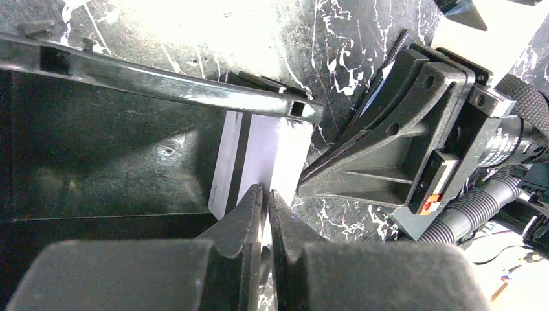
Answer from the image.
Prompt: Is point 371,173 nearer the camera than point 77,109, or is it the reverse? Answer in JSON.
Response: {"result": "point 77,109"}

Prompt: How much larger is the depth of point 478,260 than that of point 445,14? (in mm) Answer in JSON.
Response: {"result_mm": 477}

Prompt: How much distance separates the camera from point 182,67? (in mm) Answer in JSON.
Response: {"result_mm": 170}

